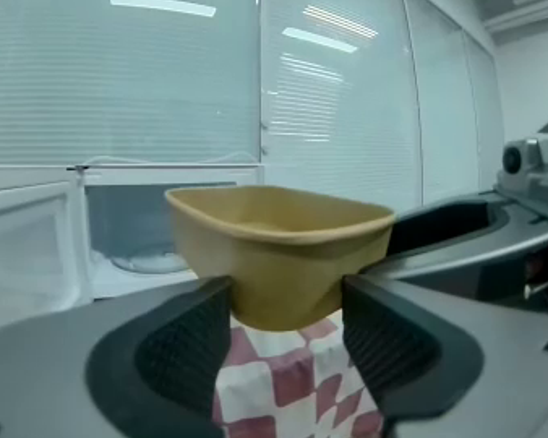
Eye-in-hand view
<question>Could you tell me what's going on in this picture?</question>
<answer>A gripper with two dark fingers is holding a tan, open-topped container above a checkered cloth, with an open white compartment and large glass panels with blinds behind it.</answer>
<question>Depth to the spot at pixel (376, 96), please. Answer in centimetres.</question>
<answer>111.6</answer>
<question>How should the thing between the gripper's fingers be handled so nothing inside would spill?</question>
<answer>Keep it level with its open side facing up, and grip it firmly but gently.</answer>
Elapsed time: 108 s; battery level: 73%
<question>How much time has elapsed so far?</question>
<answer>108 s have elapsed.</answer>
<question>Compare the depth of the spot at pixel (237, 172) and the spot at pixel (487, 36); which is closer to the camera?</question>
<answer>spot at pixel (237, 172)</answer>
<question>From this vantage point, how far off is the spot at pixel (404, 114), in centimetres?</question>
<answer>124.2</answer>
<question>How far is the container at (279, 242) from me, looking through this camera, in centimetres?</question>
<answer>9.1</answer>
